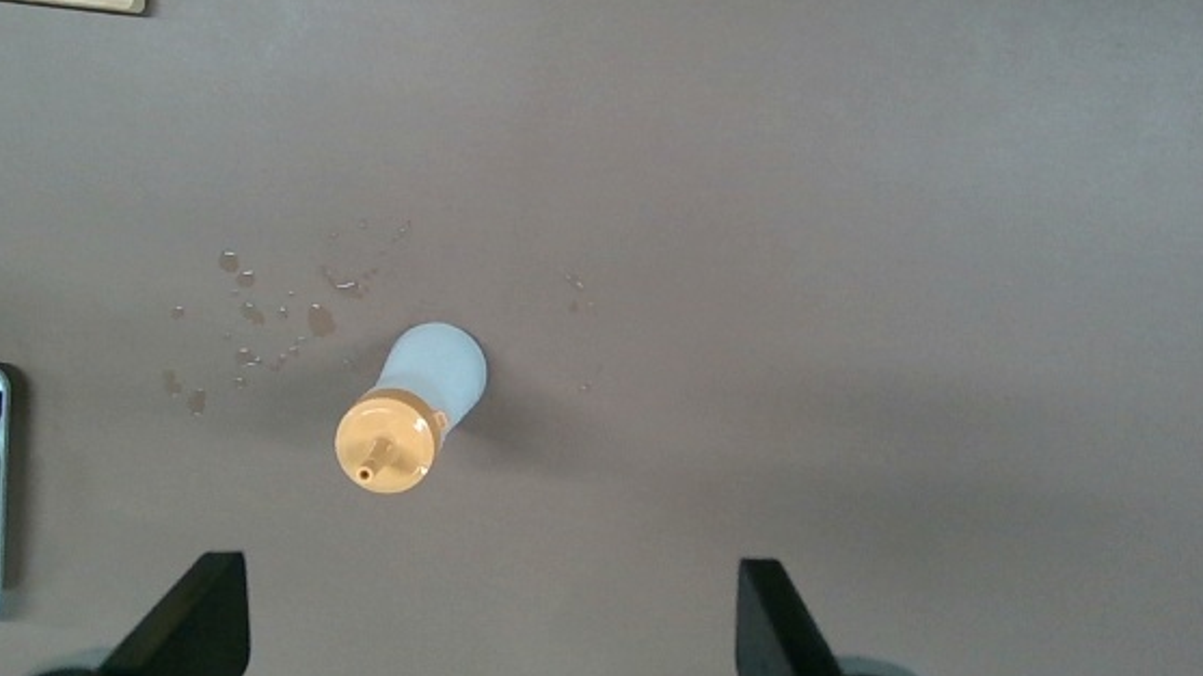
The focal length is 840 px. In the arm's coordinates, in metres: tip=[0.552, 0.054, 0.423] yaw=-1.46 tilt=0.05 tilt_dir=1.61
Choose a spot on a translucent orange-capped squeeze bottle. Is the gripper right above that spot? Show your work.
Translucent orange-capped squeeze bottle: pixel (430, 385)
Where the gripper would land: (561, 288)
Error right in the picture ≈ -0.074 m
Error up in the picture ≈ -0.042 m
Picture right, in the arm's axes = (cos(yaw), sin(yaw)) = (cos(-1.46), sin(-1.46)) = (0.111, -0.994)
Picture up, in the arm's axes = (-sin(yaw), cos(yaw)) = (0.994, 0.111)
Move = error right * picture right + error up * picture up = -0.074 * (0.111, -0.994) + (-0.042) * (0.994, 0.111) = (-0.050, 0.069) m
Target = tip + move = (0.552, 0.054) + (-0.050, 0.069) = (0.502, 0.123) m
Distance to move = sqrt((-0.050)^2 + 0.069^2) = 0.085 m
Lined up (within 0.02 m)? 0.085 >= 0.02, so no
